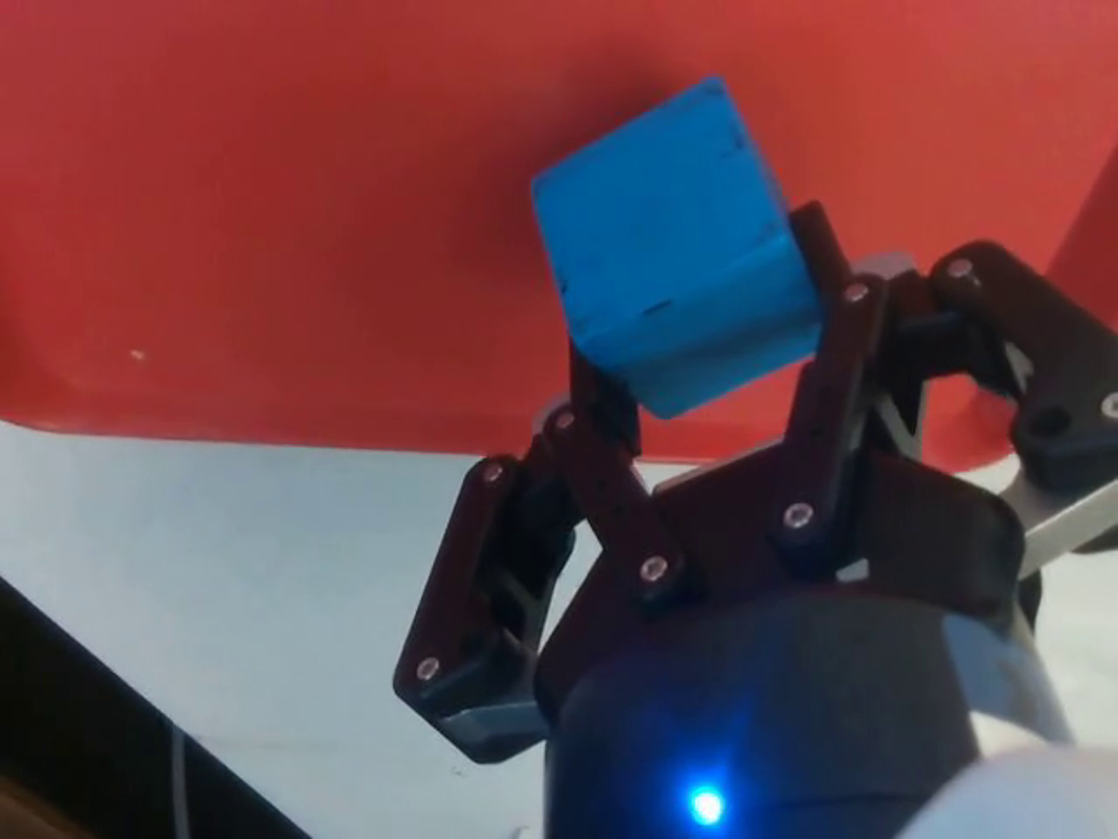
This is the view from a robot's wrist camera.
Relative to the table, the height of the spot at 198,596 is 0.000m.
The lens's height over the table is 0.252m.
